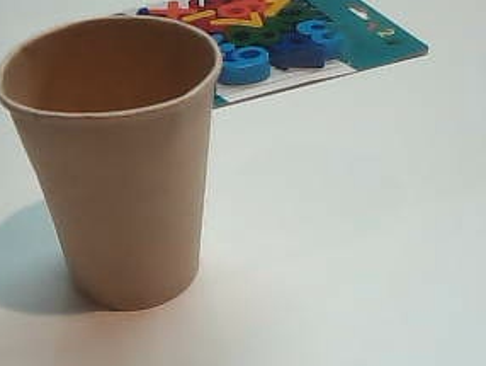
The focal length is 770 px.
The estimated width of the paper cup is 6.1 centimetres.
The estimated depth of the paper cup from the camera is 30.3 centimetres.
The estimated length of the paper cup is 10.6 centimetres.
